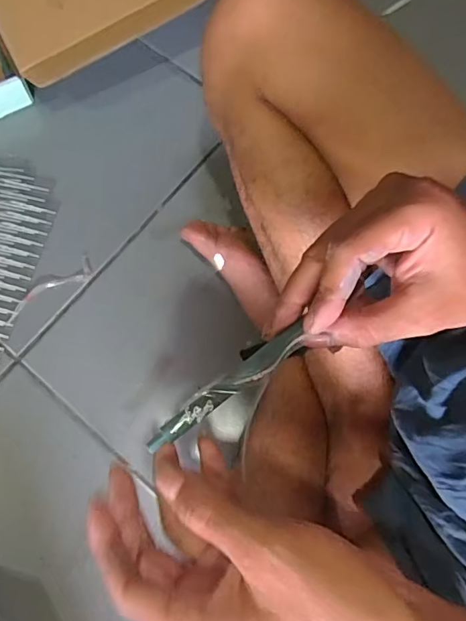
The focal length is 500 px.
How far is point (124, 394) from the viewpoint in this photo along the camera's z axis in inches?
21.05

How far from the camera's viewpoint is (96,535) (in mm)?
242

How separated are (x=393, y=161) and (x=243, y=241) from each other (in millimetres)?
185

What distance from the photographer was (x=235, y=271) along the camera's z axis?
517mm

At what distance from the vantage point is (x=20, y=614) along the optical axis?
48.8cm

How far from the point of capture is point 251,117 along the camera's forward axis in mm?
390

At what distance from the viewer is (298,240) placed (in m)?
0.41

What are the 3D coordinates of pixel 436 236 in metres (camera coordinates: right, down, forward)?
(0.094, -0.037, 0.243)

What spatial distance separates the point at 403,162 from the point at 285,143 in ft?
0.29

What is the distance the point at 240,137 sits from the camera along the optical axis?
40.1 cm

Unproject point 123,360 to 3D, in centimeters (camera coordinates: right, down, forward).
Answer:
(-12.4, 5.1, 54.1)

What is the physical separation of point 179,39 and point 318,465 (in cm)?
52.7

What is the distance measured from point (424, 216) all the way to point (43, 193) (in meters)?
0.48

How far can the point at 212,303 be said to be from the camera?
0.56 meters

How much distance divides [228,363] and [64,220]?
0.26 m

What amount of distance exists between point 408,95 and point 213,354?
313 millimetres

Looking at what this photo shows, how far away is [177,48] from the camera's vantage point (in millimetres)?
619

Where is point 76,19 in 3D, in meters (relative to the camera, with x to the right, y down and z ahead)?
(-0.194, -0.358, 0.577)
